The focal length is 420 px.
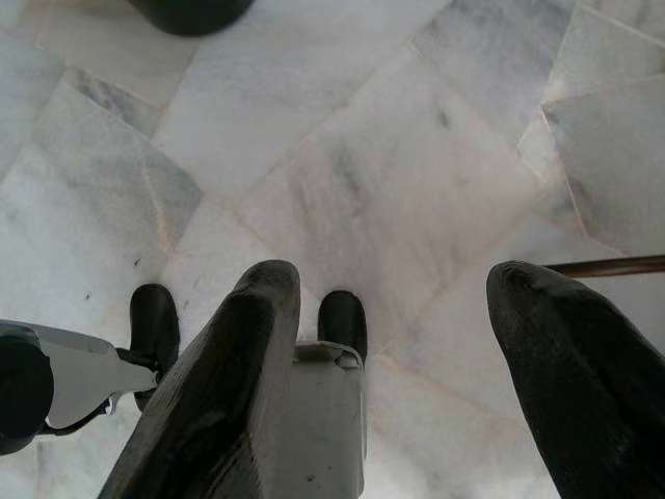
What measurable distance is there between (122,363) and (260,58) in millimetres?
487

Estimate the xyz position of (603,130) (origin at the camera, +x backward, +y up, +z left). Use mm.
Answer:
(-627, 174, -409)

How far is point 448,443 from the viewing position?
616mm

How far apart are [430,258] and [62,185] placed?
0.60 metres

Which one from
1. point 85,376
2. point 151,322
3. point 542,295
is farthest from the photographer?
point 151,322

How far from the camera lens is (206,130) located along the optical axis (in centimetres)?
66.2

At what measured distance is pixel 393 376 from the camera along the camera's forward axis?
2.036 ft

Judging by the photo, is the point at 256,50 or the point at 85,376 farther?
the point at 256,50

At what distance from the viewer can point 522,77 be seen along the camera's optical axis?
63.7cm

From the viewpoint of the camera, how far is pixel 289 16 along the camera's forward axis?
0.66 metres

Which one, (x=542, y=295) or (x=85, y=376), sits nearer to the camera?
(x=542, y=295)

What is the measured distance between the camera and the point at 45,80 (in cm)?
68.9

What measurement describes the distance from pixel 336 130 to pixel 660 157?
487 millimetres

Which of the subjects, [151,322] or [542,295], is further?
[151,322]

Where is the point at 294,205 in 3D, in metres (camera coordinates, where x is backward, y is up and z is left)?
(-0.646, 0.062, 0.058)

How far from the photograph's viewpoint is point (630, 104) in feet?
2.05

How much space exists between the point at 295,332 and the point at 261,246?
556 millimetres

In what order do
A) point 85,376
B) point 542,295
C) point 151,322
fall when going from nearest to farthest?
point 542,295 < point 85,376 < point 151,322

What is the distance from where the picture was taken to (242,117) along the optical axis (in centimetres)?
65.9

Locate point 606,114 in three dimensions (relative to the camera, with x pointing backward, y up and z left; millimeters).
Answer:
(-627, 198, -414)

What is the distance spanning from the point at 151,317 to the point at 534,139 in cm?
63.1

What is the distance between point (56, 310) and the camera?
26.31 inches

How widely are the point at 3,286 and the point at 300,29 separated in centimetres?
63.4
